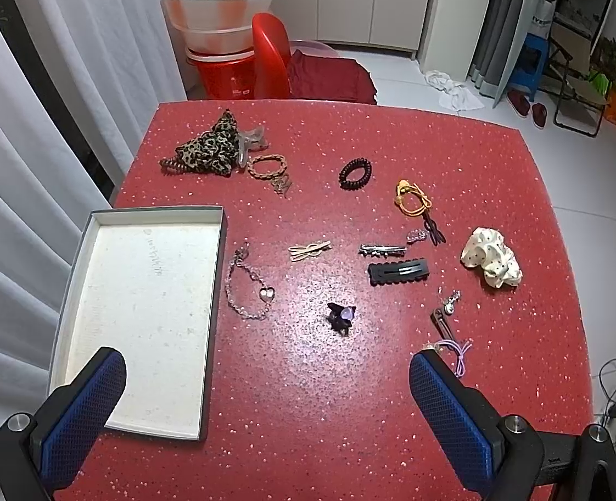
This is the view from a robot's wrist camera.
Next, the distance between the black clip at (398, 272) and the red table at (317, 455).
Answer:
It comes to 9.6 inches.
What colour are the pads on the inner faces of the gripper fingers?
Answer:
Blue
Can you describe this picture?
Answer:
Two gripper fingers reach over a speckled table where hair ties, clips and bracelets are spread out beside a shallow empty tray.
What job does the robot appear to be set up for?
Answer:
Sorting or tidying hair accessories
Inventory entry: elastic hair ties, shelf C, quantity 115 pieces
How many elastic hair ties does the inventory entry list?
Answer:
115 pieces
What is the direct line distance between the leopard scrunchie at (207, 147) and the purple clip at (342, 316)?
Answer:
The distance is about 12.7 inches.
